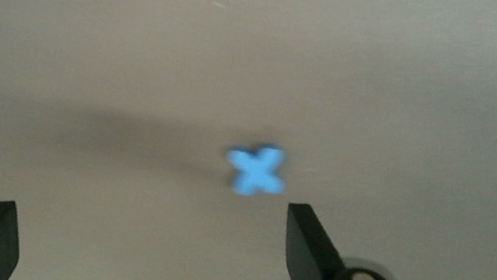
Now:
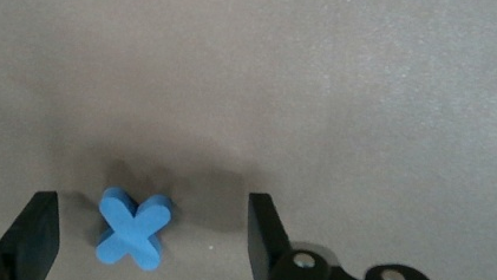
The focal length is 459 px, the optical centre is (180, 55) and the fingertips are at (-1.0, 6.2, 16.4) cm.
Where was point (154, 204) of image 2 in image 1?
[269, 150]
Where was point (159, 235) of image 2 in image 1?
[279, 170]
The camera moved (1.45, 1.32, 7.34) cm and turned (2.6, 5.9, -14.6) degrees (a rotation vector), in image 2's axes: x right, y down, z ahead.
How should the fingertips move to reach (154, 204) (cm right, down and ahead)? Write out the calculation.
In image 1: (269, 150)
Lens distortion: small
Without the rotation = (269, 150) rotated by (-2.6, -5.9, 14.6) degrees = (193, 184)
Parallax in x = 193 - 154 = 39 px
Pixels from centre = 193 - 180 = 13 px
Depth = (focal length * move right - pixels from centre * move ahead) / parallax = (459 * 1.45 - 13 * 7.34) / 39 = (665.55 - 95.42) / 39 = 570.13 / 39 = 14.6 cm
Right of the camera = (x - centre x) * depth / focal length = (154 - 180) * 14.6 / 459 = -0.8 cm
Down from the camera = (y - centre y) * depth / focal length = (204 - 55) * 14.6 / 459 = 4.7 cm
From the fingertips = (right, down, depth) - fingertips = (-0.8, 4.7, 14.6) - (-1.0, 6.2, 16.4) = (0.2, -1.5, -1.8) cm
If I closed now, would that point be between the fingertips? maybe
